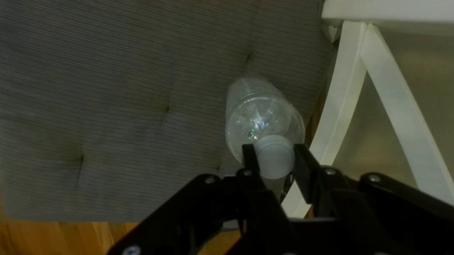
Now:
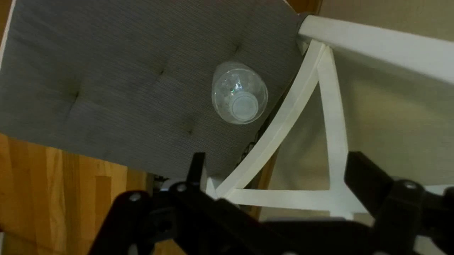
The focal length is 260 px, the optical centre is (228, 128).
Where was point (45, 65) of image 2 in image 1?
[37, 136]
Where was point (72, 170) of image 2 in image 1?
hidden
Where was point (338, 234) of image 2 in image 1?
on the gripper
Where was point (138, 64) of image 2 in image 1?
[138, 109]
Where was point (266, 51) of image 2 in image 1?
[286, 52]
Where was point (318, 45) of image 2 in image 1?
[356, 27]
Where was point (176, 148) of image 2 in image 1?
hidden
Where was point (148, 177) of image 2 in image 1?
hidden
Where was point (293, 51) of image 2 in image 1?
[320, 41]
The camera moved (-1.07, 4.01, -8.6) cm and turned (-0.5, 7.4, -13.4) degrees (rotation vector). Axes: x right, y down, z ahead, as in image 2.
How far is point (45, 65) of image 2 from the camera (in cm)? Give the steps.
Same point in image 1: (37, 136)
Lens distortion: small
Without the rotation = (37, 136) rotated by (0.5, -7.4, 13.4) degrees = (-16, 81)
Shift in x = -16 − 45 = -61 px
Pixels from centre = -16 − 228 = -244 px
Depth = (focal length × move right − pixels from centre × move ahead) ÷ shift = (260 × (-1.07) − (-244) × (-8.6)) ÷ (-61) = (-278.2 − 2098.4) ÷ (-61) = -2376.6 ÷ (-61) = 39.0 cm
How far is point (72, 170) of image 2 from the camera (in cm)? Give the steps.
Same point in image 1: hidden, so can't triangulate
Depth by eye ≈ 94.3 cm
